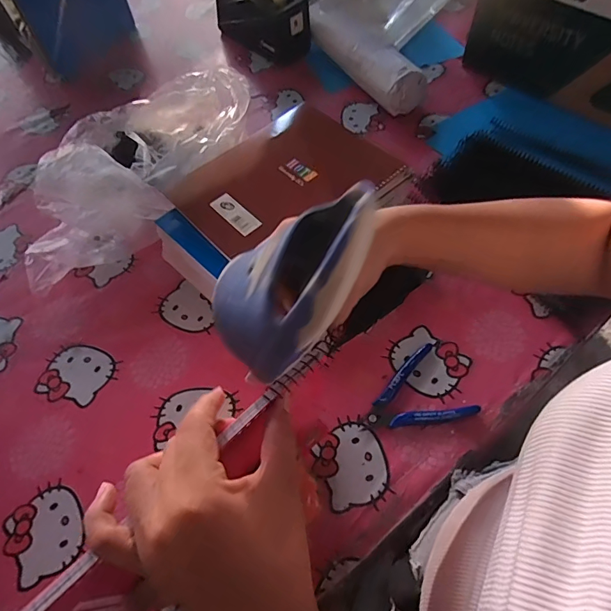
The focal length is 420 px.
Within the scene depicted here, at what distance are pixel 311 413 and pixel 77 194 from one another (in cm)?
39.3

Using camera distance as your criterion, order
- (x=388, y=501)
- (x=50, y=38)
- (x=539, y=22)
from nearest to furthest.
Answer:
(x=388, y=501), (x=539, y=22), (x=50, y=38)

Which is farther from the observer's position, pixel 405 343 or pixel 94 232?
pixel 94 232

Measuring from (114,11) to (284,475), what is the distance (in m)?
0.987

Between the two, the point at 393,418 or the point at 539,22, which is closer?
the point at 393,418

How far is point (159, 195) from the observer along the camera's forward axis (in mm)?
540

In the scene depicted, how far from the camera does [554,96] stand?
2.205 feet

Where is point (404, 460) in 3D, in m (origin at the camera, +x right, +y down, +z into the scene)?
(0.100, 0.156, 0.425)

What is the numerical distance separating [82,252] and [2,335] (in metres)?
0.147

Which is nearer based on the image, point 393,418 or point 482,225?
point 482,225

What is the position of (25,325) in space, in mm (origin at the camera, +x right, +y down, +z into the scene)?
(-360, 26, 545)

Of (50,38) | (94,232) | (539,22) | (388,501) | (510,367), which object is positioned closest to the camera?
(388,501)

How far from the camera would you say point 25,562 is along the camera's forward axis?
0.404 m

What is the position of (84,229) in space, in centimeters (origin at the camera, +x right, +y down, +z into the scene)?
(-29.2, -10.0, 56.1)

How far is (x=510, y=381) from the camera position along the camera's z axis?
0.463 m

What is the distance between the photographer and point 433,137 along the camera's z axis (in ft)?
2.231

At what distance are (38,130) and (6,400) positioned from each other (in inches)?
20.48

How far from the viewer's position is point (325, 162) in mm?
544

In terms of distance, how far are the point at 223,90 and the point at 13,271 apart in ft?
1.360

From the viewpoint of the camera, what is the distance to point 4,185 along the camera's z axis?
2.242 feet

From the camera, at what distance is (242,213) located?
0.512 m

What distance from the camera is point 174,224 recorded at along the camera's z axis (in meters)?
0.533

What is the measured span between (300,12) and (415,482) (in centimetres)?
78.4
